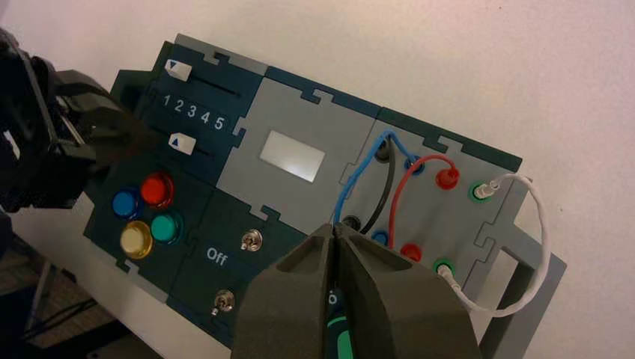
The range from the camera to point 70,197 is 16 cm.
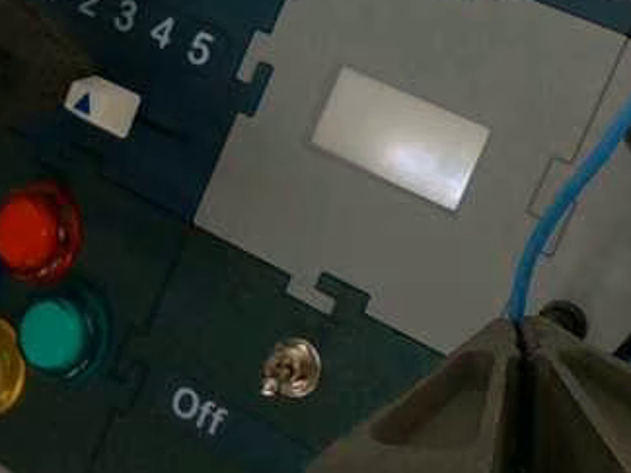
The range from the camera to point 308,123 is 24 cm.
